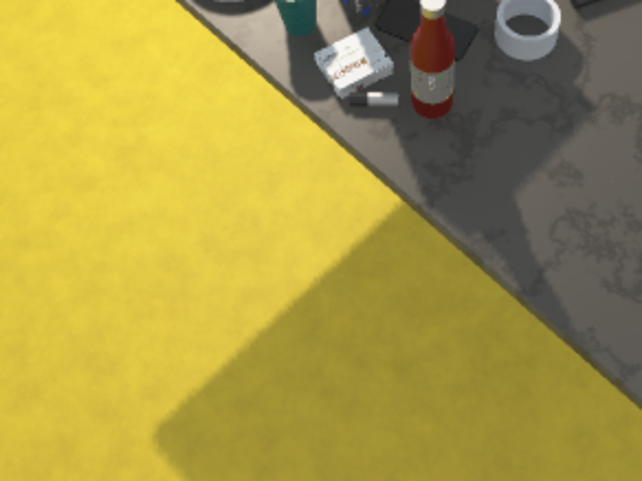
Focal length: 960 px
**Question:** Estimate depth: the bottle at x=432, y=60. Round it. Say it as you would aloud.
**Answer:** one hundred twenty-three centimetres

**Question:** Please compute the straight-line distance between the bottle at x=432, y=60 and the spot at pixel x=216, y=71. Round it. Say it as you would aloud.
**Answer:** one hundred thirty centimetres

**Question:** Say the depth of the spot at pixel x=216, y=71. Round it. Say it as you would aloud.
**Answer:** two hundred forty-five centimetres

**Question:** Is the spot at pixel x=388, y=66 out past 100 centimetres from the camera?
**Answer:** yep

